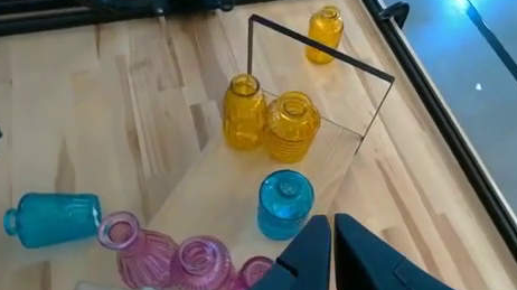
[request] Could you tell me whether the yellow vase at (243,105) would fit into a gap 5 inches wide? Yes or no?
[reply] yes
[request] camera to the amber vase at (293,115) distance pls
I need it in inches. A rough figure will do. Number only.
[reply] 18
[request] Find the distance between the yellow vase at (243,105) and the camera. I need it in inches. A rough figure will do. Number only.
[reply] 18
